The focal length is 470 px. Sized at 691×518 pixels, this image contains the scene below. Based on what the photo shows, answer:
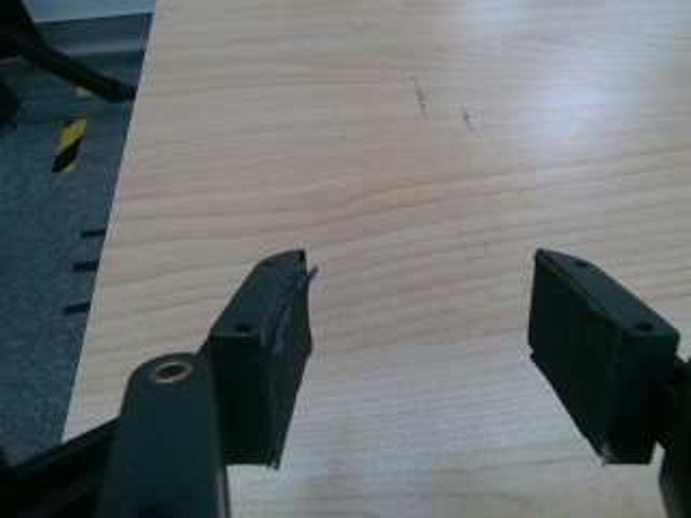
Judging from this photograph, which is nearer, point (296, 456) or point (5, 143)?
point (296, 456)

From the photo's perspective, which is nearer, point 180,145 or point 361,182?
point 361,182

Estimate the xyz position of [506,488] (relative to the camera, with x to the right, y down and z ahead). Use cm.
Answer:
(4.8, 6.9, 13.7)

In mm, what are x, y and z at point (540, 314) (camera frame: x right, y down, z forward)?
(43, 12, 100)

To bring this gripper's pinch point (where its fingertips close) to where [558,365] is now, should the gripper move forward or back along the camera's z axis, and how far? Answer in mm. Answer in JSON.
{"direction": "back", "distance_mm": 22}

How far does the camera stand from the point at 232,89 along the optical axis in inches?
10.10

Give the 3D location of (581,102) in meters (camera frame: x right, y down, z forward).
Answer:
(0.124, -0.082, 0.238)

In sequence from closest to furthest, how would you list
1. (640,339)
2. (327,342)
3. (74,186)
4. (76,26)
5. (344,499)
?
(640,339) < (344,499) < (327,342) < (74,186) < (76,26)

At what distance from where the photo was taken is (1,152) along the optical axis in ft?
3.795

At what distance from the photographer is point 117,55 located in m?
1.296

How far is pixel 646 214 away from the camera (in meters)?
0.193

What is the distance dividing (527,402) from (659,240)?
0.311 ft

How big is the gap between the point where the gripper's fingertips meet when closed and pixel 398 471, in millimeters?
65

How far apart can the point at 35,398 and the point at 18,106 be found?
0.818 metres

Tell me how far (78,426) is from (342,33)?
24.6cm

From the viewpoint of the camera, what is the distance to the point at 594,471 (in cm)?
13.8

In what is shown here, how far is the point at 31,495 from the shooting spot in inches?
2.47

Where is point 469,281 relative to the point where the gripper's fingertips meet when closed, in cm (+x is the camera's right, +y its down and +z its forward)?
(3.2, 0.1, 6.7)

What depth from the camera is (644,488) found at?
0.134 meters

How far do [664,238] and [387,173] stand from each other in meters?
0.120

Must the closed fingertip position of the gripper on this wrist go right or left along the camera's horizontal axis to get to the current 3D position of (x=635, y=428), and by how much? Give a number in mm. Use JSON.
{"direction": "right", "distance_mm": 31}

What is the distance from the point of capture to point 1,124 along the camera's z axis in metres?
1.206

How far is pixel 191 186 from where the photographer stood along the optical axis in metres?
0.217

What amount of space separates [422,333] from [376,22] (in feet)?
0.697

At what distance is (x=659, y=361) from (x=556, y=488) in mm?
88

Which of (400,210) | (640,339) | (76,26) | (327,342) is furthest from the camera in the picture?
(76,26)

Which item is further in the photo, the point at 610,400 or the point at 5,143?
the point at 5,143
